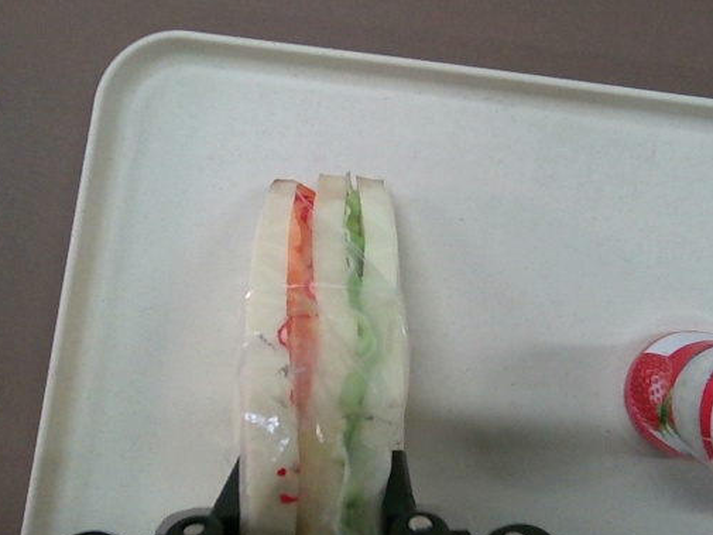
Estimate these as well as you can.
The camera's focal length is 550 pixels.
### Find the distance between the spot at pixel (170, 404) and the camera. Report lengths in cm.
22.1

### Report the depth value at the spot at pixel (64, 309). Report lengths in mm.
217

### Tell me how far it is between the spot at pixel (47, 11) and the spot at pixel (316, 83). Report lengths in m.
0.122

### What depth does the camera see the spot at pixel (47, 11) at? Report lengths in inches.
9.3

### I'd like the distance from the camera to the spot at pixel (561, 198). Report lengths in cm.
22.2

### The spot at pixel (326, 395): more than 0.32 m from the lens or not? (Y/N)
N

